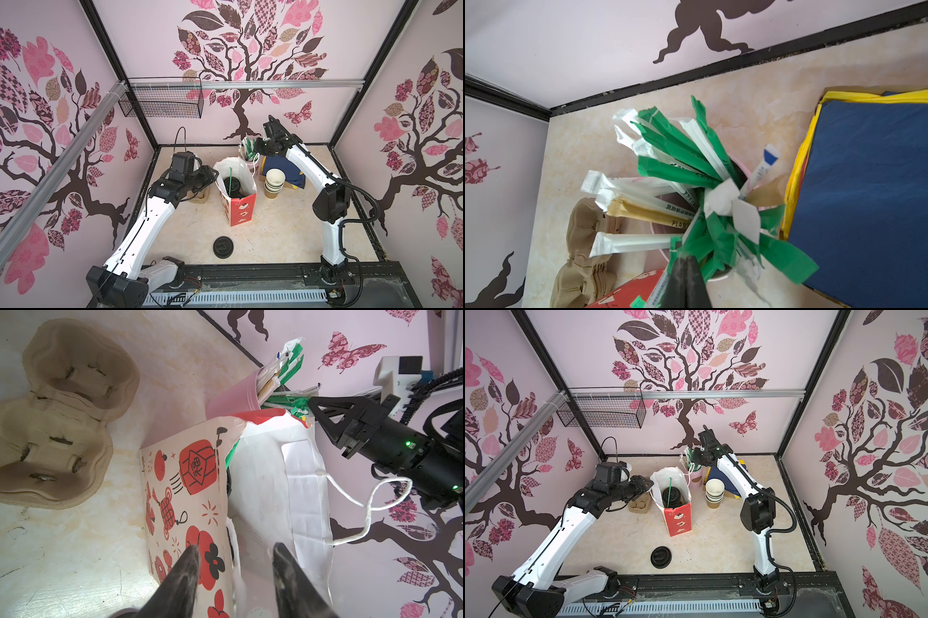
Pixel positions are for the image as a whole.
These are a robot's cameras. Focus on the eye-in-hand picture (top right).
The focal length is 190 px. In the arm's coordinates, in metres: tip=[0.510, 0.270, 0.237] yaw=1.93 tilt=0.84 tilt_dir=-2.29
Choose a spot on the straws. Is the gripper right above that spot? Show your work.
Straws: pixel (671, 162)
Spot straight below the gripper: (751, 228)
Error right in the picture: about -0.030 m
Error up in the picture: about 0.060 m
Picture right, in the arm's axes = (cos(yaw), sin(yaw)) = (cos(1.93), sin(1.93)) = (-0.352, 0.936)
Picture up, in the arm's axes = (-sin(yaw), cos(yaw)) = (-0.936, -0.352)
Move = error right * picture right + error up * picture up = -0.030 * (-0.352, 0.936) + 0.060 * (-0.936, -0.352) = (-0.046, -0.049) m
Target = tip + move = (0.510, 0.270) + (-0.046, -0.049) = (0.464, 0.221) m
Distance to move = sqrt((-0.046)^2 + (-0.049)^2) = 0.067 m
Lined up (within 0.02 m)? 0.067 >= 0.02, so no
